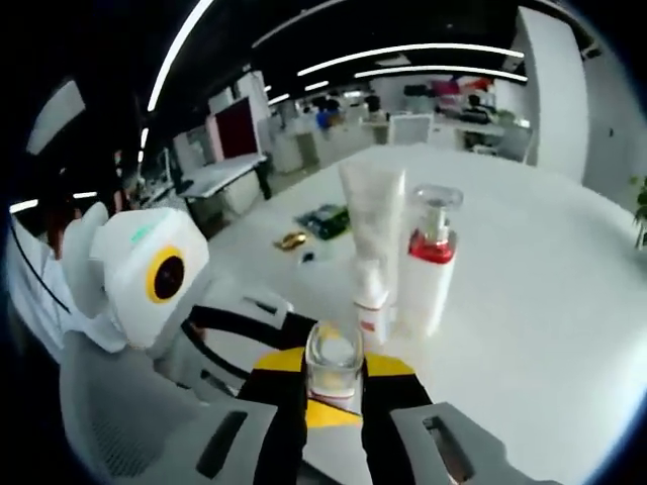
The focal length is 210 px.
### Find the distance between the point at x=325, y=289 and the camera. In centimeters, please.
31.7 cm

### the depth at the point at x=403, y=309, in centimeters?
21.5 cm

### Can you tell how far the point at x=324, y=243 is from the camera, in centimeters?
41.2 cm

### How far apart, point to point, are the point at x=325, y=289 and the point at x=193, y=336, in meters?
0.225 m

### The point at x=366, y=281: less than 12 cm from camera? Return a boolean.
False

